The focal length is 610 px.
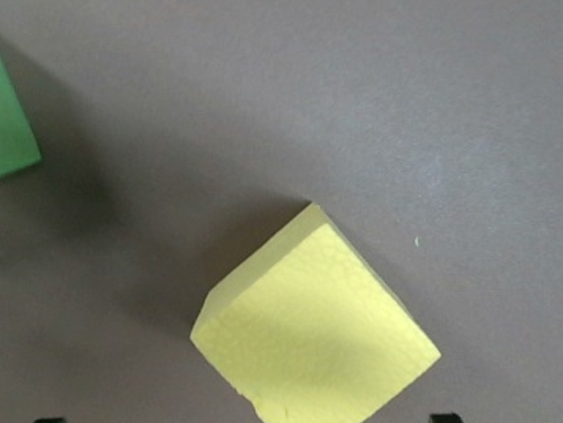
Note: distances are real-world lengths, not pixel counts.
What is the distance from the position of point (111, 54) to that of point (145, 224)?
0.229ft

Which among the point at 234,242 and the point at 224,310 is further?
the point at 234,242

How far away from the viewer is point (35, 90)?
246 millimetres

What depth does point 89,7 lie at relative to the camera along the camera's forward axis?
0.794ft

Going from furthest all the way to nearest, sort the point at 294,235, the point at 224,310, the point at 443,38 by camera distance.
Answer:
the point at 443,38 → the point at 294,235 → the point at 224,310

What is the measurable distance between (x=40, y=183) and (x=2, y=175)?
1.6cm

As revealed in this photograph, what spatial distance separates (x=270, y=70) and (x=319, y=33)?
2.4 cm

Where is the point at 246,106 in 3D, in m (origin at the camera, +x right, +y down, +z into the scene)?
(-0.014, -0.042, 0.246)

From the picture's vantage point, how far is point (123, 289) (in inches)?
10.02

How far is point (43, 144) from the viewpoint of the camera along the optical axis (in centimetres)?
24.8

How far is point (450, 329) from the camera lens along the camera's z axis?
0.256 metres

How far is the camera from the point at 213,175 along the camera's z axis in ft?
0.817

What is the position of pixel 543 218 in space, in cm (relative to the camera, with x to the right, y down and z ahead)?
(10.8, 0.3, 25.0)

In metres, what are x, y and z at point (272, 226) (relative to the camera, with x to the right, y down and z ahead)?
(-0.004, 0.006, 0.251)

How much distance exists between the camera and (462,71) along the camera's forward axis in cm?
24.4

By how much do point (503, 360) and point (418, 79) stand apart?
0.123 m

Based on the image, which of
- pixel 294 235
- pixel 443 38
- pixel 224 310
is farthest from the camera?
pixel 443 38

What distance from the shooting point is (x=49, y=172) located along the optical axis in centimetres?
24.9

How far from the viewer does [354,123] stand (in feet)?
0.808

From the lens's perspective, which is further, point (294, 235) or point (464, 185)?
point (464, 185)

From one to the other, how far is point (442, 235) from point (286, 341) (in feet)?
0.309

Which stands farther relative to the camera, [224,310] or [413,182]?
[413,182]

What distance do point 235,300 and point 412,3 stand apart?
0.139 meters
